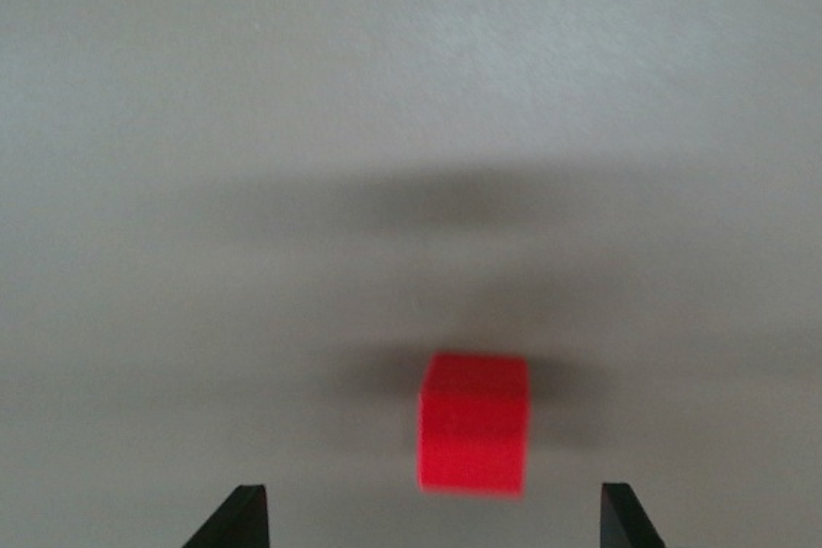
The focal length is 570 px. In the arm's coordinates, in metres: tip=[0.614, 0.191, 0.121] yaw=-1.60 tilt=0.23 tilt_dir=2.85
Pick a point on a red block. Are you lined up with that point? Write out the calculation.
Red block: at (474, 408)
Where the gripper would land: (466, 322)
Gap right in the image ≈ 0.007 m
Gap up in the image ≈ -0.021 m
Image right, in the arm's axes = (cos(yaw), sin(yaw)) = (cos(-1.60), sin(-1.60)) = (-0.029, -1.000)
Image up, in the arm's axes = (-sin(yaw), cos(yaw)) = (1.000, -0.029)
Move = gap right * image right + gap up * image up = 0.007 * (-0.029, -1.000) + (-0.021) * (1.000, -0.029) = (-0.021, -0.006) m
Target = tip + move = (0.614, 0.191) + (-0.021, -0.006) = (0.593, 0.185) m
Distance to move = sqrt((-0.021)^2 + (-0.006)^2) = 0.022 m
Lined up (within 0.02 m)? 0.022 >= 0.02, so no
